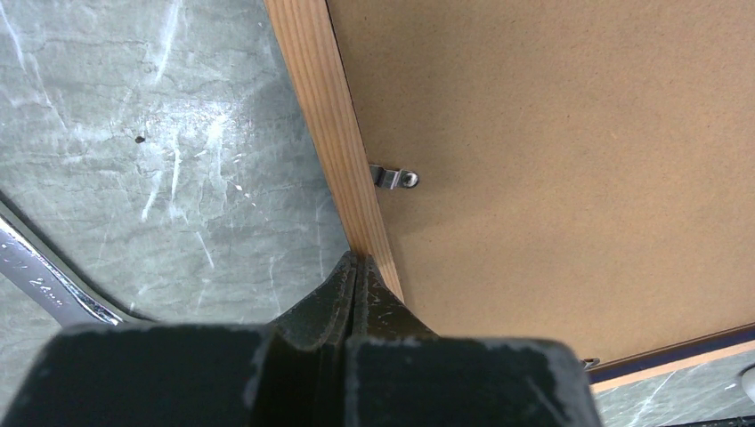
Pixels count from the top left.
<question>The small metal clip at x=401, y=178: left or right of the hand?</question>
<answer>right</answer>
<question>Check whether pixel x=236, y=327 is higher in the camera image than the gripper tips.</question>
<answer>no</answer>
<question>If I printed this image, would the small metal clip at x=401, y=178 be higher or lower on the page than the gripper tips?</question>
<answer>higher</answer>
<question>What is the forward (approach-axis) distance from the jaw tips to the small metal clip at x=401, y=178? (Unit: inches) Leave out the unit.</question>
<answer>0.9</answer>
